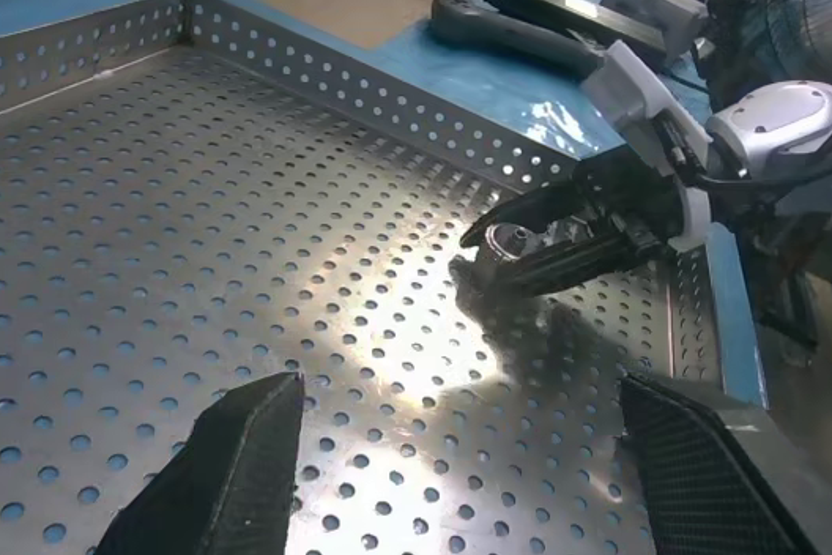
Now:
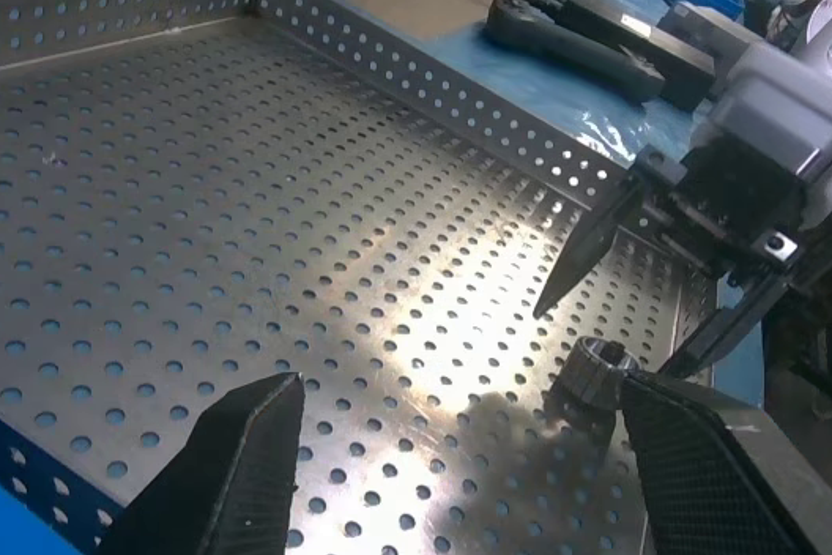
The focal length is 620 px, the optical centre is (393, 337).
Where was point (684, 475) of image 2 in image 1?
on the gripper
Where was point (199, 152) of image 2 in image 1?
[149, 213]
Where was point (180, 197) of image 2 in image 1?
[136, 271]
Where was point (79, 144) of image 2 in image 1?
[15, 225]
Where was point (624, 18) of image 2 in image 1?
out of view
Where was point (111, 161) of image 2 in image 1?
[53, 240]
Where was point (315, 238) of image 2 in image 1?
[289, 295]
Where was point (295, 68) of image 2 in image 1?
[240, 99]
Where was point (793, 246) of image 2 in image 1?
moved
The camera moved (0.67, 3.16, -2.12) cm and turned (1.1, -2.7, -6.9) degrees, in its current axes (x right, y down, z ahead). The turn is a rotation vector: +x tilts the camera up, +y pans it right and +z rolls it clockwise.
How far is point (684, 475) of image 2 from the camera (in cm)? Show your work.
Same point in image 1: it moves with the camera, so can't triangulate
Depth ~ 8.2 cm
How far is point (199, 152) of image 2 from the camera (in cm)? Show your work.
Same point in image 1: (149, 213)
Lens distortion: small
With the camera's turn undone = (149, 213) rotated by (-1.1, 2.7, 6.9) degrees = (198, 201)
Shift in y = 201 - 152 = 49 px
Pixels from centre = 201 - 337 = -136 px
Depth = (focal length * move down - pixels from centre * move ahead) / shift = (620 * 3.16 - (-136) * (-2.12)) / 49 = (1959.2 - 288.32) / 49 = 1670.88 / 49 = 34.1 cm
